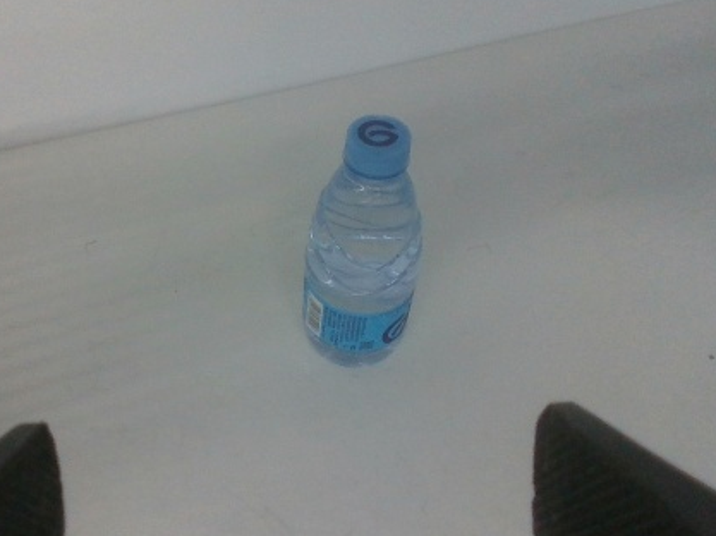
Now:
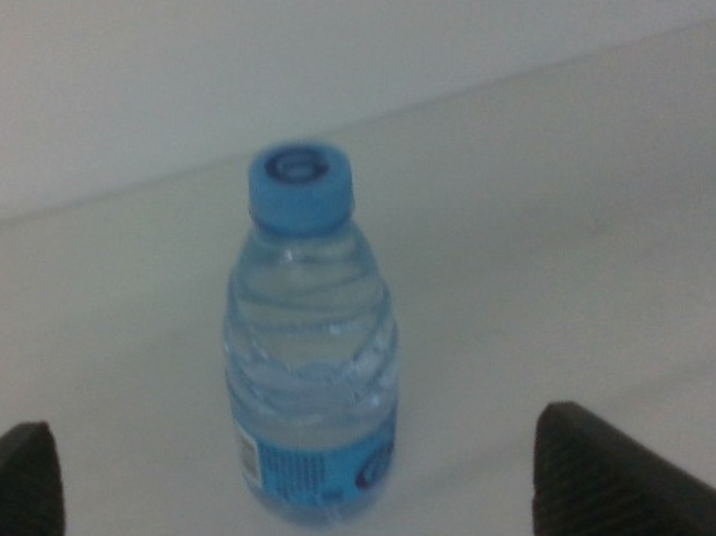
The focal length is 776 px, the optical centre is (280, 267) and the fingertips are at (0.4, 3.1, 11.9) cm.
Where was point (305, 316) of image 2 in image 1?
[367, 226]
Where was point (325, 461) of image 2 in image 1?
[366, 321]
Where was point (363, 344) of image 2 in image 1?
[401, 249]
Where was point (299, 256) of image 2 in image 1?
[369, 189]
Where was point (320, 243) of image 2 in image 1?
[383, 183]
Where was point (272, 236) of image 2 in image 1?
[354, 174]
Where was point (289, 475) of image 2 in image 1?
[341, 328]
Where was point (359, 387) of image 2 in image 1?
[394, 276]
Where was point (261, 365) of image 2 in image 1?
[333, 252]
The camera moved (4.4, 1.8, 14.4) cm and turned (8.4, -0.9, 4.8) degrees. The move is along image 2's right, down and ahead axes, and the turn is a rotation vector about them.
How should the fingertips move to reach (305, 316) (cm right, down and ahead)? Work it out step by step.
Same point in image 1: (367, 226)
Lens distortion: small
Corrected for the turn = (367, 226) rotated by (-8.4, 0.9, -4.8) degrees = (381, 332)
Disparity in x = 381 - 305 = 76 px
Pixels from centre = 381 - 280 = 101 px
Depth = (focal length * move right - pixels from centre * move ahead) / disparity = (776 * 4.4 - 101 * 14.4) / 76 = (3414.4 - 1454.4) / 76 = 1960 / 76 = 25.8 cm
Right of the camera = (x - centre x) * depth / focal length = (305 - 280) * 25.8 / 776 = 0.8 cm
Down from the camera = (y - centre y) * depth / focal length = (316 - 267) * 25.8 / 776 = 1.6 cm
Offset = (right, down, depth) - fingertips = (0.8, 1.6, 25.8) - (0.4, 3.1, 11.9) = (0.4, -1.5, 13.9) cm
Would the fingertips close on that exact spot? no
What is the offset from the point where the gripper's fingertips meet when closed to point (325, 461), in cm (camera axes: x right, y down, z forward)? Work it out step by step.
Same point in image 1: (366, 321)
Lens distortion: small
Corrected for the turn = (366, 321) rotated by (-8.4, 0.9, -4.8) degrees = (389, 429)
Disparity in x = 389 - 325 = 64 px
Pixels from centre = 389 - 280 = 109 px
Depth = (focal length * move right - pixels from centre * move ahead) / disparity = (776 * 4.4 - 109 * 14.4) / 64 = (3414.4 - 1569.6) / 64 = 1844.8 / 64 = 28.8 cm
Right of the camera = (x - centre x) * depth / focal length = (325 - 280) * 28.8 / 776 = 1.7 cm
Down from the camera = (y - centre y) * depth / focal length = (461 - 267) * 28.8 / 776 = 7.2 cm
Offset = (right, down, depth) - fingertips = (1.7, 7.2, 28.8) - (0.4, 3.1, 11.9) = (1.3, 4.1, 16.9) cm
Would the fingertips close on that exact spot? no
